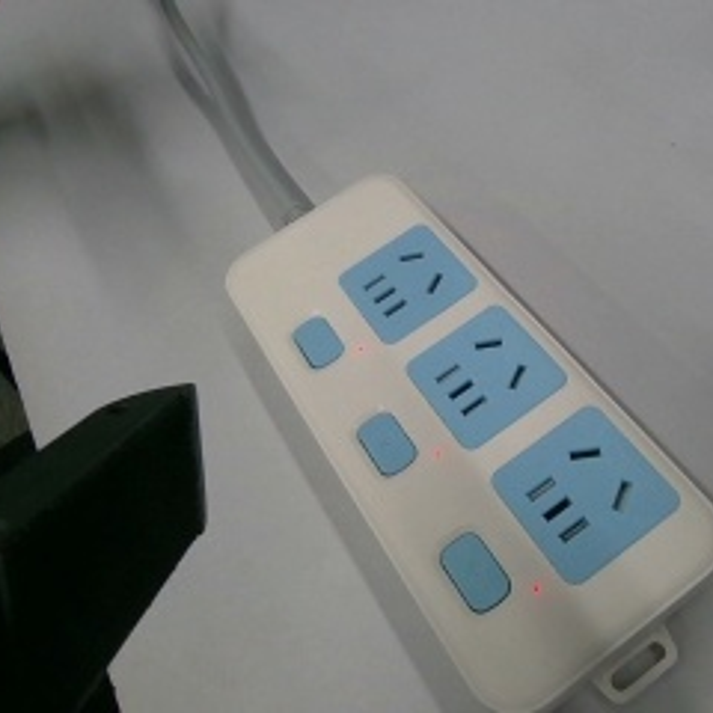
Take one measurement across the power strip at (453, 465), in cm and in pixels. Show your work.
Real span ≈ 7.1 cm
Endpoints: (365, 524), (590, 374)
Span in pixels = √((590 − 365)² + (524 − 374)²) = 270 px
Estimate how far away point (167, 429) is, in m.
0.083
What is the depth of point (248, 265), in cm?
21.8
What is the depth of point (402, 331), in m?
0.191
